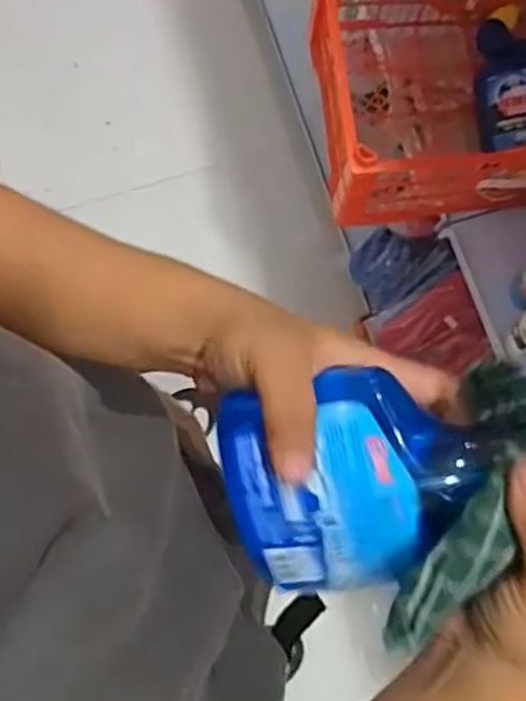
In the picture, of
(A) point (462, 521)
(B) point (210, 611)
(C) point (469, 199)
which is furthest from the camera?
(C) point (469, 199)

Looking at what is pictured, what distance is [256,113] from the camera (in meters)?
1.421

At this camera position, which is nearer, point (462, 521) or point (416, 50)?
point (462, 521)

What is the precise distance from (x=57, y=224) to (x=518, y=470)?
238 millimetres

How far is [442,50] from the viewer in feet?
2.887

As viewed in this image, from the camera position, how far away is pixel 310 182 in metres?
1.354

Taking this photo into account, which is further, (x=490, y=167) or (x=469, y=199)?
(x=469, y=199)

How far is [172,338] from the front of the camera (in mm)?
337

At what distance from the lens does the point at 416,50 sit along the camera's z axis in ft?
2.971

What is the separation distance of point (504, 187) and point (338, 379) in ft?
1.928

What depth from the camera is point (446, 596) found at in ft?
0.877

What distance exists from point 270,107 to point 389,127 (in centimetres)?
54.6

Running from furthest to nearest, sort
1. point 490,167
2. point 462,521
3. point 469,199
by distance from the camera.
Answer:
point 469,199 → point 490,167 → point 462,521

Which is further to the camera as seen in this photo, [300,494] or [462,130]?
[462,130]

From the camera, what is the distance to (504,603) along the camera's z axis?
0.900 feet

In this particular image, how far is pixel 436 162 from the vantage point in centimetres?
72.0

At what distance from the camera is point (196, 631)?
0.914 feet

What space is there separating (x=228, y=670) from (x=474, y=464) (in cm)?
14.7

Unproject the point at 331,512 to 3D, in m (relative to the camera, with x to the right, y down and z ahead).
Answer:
(0.029, 0.067, 0.293)

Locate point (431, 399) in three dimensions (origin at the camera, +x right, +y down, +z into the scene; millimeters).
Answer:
(78, 22, 323)

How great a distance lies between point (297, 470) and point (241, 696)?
0.115 meters

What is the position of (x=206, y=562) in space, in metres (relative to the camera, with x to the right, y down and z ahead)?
(-0.025, 0.097, 0.327)

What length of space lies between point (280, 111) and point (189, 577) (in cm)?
116.3
